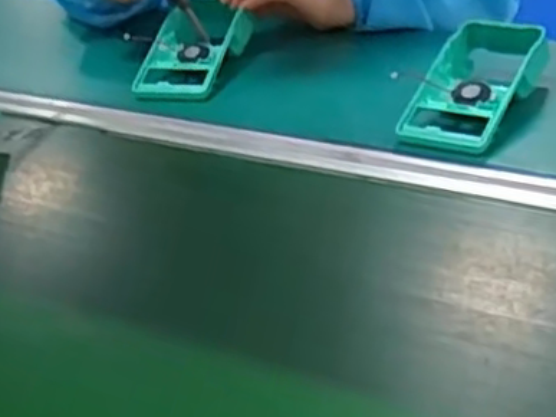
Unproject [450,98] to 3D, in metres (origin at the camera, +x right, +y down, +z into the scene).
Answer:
(0.151, -0.096, 0.756)

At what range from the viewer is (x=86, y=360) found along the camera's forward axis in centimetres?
170.6

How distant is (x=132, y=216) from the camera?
1.719m

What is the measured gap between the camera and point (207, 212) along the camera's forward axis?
1797mm

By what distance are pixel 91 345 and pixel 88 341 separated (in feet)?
0.034

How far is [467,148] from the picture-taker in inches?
27.48

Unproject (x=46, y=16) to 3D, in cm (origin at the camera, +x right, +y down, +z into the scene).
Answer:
(-32.9, -27.4, 125.4)

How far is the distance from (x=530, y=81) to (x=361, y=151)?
17.6cm

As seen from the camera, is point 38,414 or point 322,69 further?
point 38,414

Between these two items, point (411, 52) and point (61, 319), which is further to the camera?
point (61, 319)

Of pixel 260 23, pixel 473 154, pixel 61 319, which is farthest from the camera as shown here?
pixel 61 319

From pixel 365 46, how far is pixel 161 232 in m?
0.886

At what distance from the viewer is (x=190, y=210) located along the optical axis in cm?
178.0

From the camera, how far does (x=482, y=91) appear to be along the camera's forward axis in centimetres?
75.2

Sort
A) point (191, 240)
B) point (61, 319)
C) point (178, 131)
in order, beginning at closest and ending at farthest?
point (178, 131)
point (61, 319)
point (191, 240)

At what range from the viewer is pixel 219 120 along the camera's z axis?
986 mm

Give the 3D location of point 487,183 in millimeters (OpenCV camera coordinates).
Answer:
(163, -20, 668)

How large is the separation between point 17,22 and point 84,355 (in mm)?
770

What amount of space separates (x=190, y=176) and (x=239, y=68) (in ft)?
2.644

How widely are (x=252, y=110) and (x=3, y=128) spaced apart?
0.291 meters

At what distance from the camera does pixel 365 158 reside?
0.714 metres

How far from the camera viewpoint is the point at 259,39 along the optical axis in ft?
3.162
